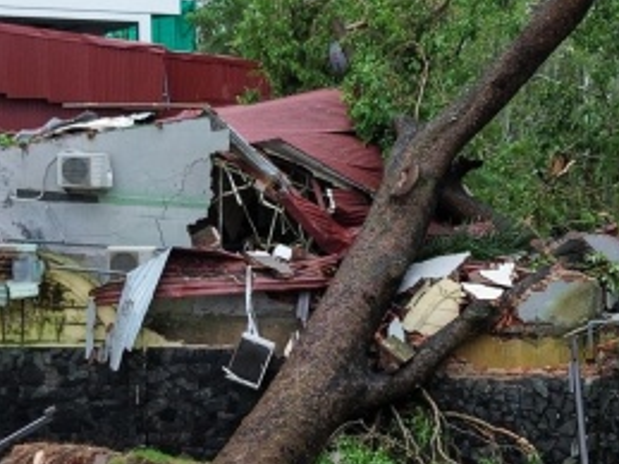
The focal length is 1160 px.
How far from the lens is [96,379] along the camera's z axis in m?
10.8

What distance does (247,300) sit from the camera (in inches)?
440

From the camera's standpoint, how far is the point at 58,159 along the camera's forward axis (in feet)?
39.0

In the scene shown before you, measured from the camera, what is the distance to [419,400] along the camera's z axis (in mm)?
10727

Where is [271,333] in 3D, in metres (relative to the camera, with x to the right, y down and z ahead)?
(-0.38, 1.00, 11.39)

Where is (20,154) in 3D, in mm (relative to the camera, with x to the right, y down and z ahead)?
(-2999, -798, 12142)

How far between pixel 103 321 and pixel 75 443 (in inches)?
51.9

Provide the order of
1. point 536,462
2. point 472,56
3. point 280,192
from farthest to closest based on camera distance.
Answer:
point 472,56 > point 280,192 > point 536,462

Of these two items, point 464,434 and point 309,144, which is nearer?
point 464,434

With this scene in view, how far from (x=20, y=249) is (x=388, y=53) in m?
5.67

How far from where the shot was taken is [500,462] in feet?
33.7

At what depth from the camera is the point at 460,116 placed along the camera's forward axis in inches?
460

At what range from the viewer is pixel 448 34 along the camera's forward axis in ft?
47.1

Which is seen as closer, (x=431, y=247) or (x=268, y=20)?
(x=431, y=247)

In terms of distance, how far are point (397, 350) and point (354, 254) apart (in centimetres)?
103

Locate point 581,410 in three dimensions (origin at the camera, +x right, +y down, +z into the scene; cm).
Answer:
(246, 161, 1041)

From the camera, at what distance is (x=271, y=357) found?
35.6 feet

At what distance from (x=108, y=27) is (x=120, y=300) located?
1463cm

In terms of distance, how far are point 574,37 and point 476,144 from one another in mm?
1822

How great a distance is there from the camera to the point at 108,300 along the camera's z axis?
435 inches

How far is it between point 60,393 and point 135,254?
1700 mm

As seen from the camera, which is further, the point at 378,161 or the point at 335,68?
the point at 335,68

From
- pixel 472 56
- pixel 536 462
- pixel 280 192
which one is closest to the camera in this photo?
pixel 536 462
